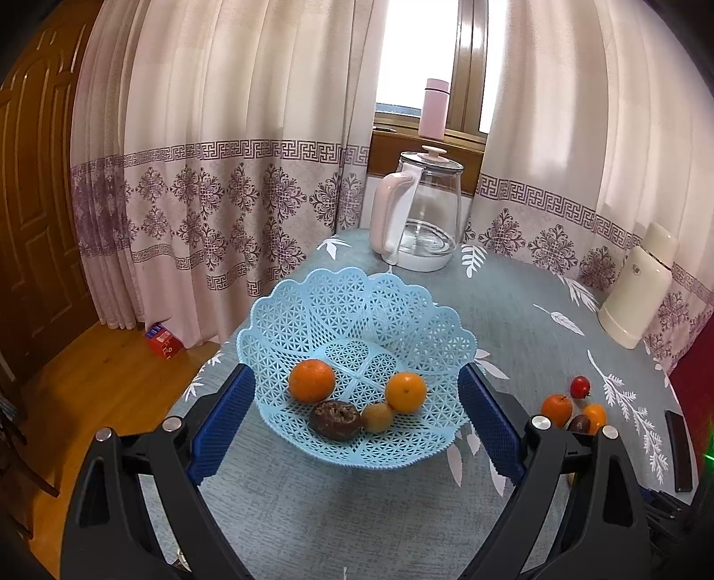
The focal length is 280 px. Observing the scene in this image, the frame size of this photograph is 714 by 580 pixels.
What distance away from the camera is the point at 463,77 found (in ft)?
1.813

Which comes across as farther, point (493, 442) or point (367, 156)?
point (367, 156)

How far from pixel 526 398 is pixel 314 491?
24.5cm

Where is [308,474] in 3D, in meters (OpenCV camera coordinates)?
(-0.035, 0.137, 0.173)

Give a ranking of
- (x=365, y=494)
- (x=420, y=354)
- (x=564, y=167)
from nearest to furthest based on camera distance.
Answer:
(x=365, y=494) → (x=420, y=354) → (x=564, y=167)

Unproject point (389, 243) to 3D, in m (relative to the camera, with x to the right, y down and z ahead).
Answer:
(0.057, -0.080, 0.444)

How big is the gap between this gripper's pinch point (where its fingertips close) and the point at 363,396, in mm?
129

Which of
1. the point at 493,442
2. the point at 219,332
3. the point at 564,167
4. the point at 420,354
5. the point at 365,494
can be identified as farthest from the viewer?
the point at 219,332

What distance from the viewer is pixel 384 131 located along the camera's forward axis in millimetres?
583

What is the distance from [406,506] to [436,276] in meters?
0.362

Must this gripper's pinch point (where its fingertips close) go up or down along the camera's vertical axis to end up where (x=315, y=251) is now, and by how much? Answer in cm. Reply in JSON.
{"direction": "up", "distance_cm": 10.7}

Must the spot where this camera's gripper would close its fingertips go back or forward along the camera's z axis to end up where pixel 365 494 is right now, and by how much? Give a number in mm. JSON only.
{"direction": "forward", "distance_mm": 34}

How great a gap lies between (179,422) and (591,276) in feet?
2.884

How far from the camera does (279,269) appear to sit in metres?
0.756

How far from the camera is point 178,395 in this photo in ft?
2.946

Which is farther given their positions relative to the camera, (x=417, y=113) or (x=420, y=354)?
(x=417, y=113)

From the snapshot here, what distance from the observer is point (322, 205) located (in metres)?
0.637

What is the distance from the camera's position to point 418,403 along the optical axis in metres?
0.212

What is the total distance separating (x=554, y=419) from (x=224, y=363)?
1.132ft

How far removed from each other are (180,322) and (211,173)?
2.376 ft

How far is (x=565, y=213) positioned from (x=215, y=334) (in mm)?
1298

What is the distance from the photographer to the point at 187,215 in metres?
0.791

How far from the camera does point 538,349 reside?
319 mm

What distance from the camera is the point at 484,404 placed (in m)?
0.084

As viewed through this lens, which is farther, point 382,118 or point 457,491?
point 382,118

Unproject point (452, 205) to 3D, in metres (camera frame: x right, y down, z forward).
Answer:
(0.171, -0.152, 0.444)

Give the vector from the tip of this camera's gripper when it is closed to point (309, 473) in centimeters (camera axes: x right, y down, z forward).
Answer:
(-3.4, 10.2, 4.3)
